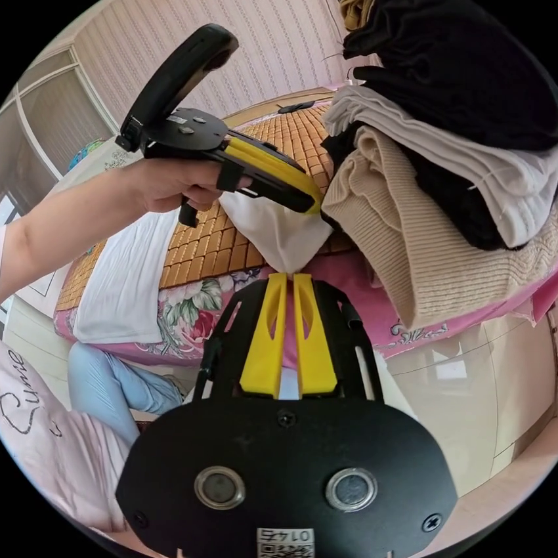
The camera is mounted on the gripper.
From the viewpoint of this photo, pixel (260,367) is 2.6 inches away.
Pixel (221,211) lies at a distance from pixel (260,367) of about 13.4 inches.
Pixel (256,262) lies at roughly 9.6 inches from the camera.
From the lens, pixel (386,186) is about 5.1 inches away.
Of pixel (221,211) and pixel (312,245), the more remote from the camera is pixel (221,211).
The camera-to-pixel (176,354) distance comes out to 10.7 inches.
